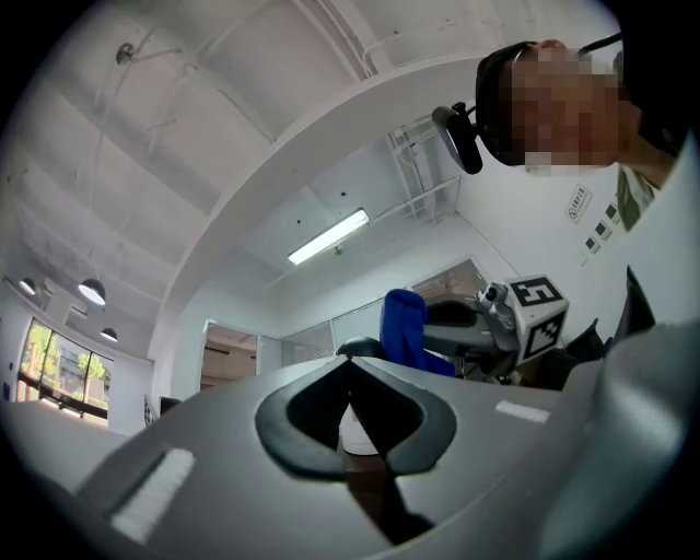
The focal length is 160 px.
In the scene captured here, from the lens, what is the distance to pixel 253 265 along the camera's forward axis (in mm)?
3083

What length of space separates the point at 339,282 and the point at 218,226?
225.2 centimetres

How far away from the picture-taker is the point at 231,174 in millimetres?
1613

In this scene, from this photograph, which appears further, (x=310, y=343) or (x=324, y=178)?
(x=310, y=343)

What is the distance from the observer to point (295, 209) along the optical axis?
2349 mm

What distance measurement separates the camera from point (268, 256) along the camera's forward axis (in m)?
2.981

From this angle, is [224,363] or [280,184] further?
[224,363]

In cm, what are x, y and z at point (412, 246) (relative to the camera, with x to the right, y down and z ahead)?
(100.1, -51.9, 252.6)

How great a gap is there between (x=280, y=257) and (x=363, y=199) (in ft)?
6.230

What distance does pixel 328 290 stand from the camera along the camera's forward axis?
2.945m

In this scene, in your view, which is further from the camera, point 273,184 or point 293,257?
point 293,257

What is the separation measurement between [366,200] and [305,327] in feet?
7.755

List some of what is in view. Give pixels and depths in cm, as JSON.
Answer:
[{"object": "cloth", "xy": [403, 328], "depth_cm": 14.8}]

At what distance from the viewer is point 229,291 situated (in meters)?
2.481

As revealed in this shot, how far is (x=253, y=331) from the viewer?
8.251ft

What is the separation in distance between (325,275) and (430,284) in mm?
1885

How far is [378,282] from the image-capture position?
2.535m

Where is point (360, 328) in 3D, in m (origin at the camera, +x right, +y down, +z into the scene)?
(0.148, 0.746, 2.402)
